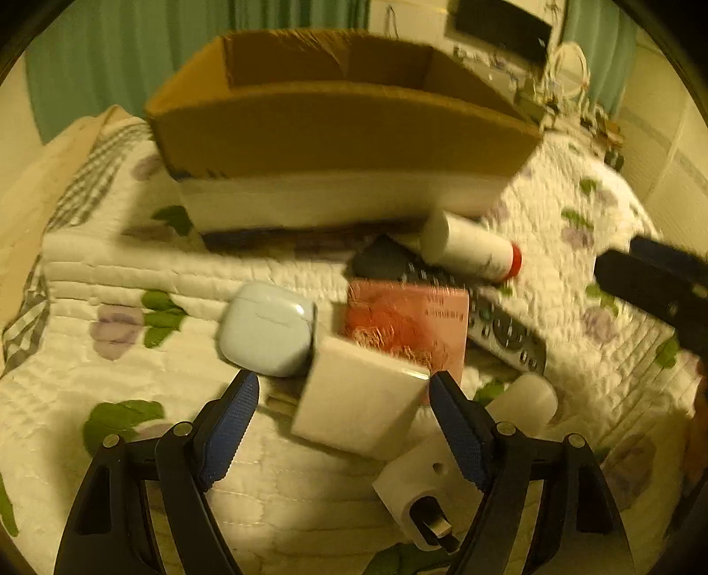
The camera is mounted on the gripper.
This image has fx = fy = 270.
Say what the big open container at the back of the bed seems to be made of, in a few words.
Brown cardboard
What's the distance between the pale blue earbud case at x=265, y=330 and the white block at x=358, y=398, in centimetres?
Approximately 6.1 cm.
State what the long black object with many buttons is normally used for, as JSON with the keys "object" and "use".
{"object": "remote control", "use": "operating a TV or other device from a distance"}
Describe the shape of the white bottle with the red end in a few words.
A short cylinder
